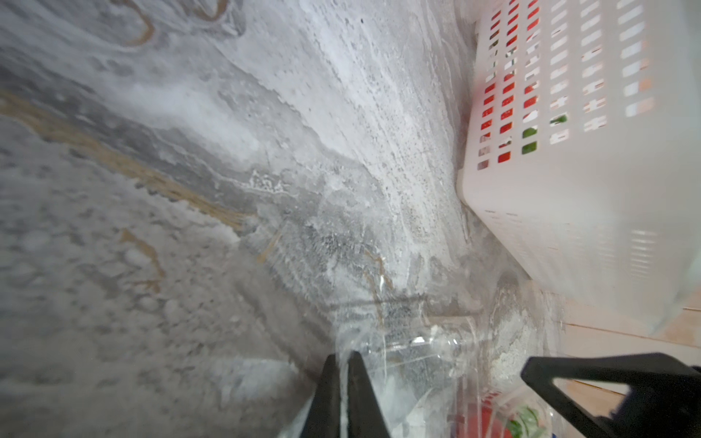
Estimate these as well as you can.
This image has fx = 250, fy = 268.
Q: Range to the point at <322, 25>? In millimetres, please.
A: Depth: 106 mm.
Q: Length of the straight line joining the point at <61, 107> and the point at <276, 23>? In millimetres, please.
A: That's roughly 69 mm.
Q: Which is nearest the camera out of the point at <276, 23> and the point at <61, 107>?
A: Pretty sure it's the point at <61, 107>.
